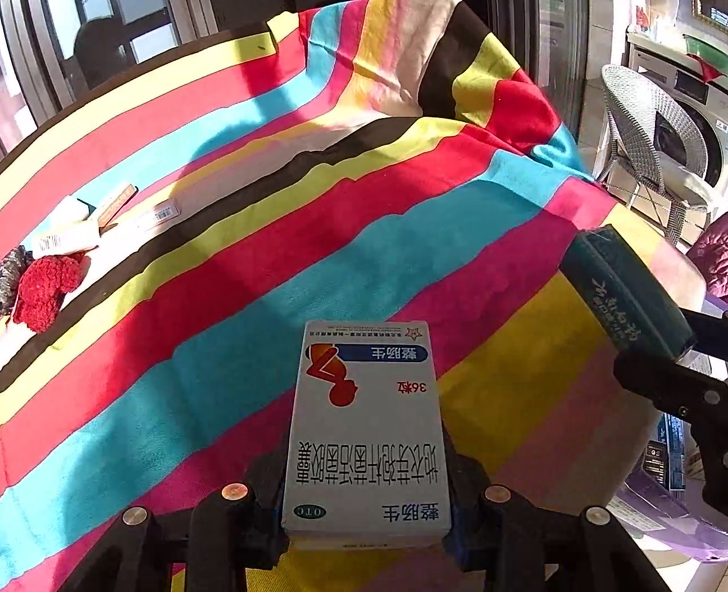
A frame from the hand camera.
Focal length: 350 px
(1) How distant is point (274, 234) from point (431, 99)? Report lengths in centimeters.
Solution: 23 cm
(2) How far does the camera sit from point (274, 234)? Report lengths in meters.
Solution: 0.23 m
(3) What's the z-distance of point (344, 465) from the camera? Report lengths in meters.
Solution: 0.07 m
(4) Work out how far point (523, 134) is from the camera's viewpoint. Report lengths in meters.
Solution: 0.27 m
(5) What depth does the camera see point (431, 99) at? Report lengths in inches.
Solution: 13 in
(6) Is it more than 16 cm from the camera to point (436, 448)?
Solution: no
